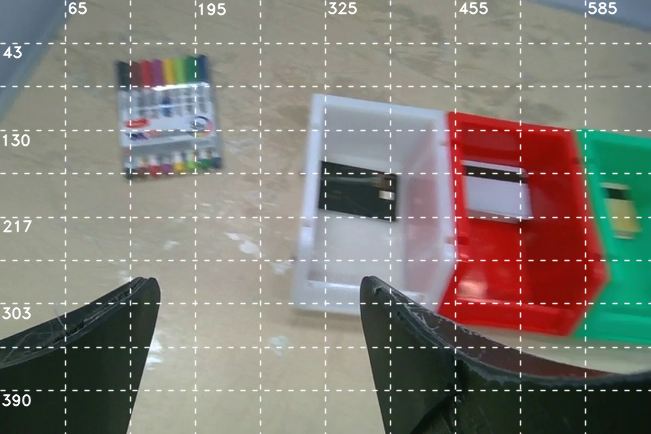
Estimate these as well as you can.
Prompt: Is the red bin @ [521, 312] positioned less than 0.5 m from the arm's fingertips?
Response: Yes.

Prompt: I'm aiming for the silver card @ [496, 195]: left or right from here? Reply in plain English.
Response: Right, as far as I can tell.

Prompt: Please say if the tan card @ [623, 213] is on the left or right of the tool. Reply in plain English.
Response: Right.

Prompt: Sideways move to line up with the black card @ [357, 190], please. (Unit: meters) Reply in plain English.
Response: From here, 0.088 m right.

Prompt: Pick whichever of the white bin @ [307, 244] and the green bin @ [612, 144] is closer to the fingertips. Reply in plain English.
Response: It's the white bin.

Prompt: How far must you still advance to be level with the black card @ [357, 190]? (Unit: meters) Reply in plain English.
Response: 0.205 m along the approach axis.

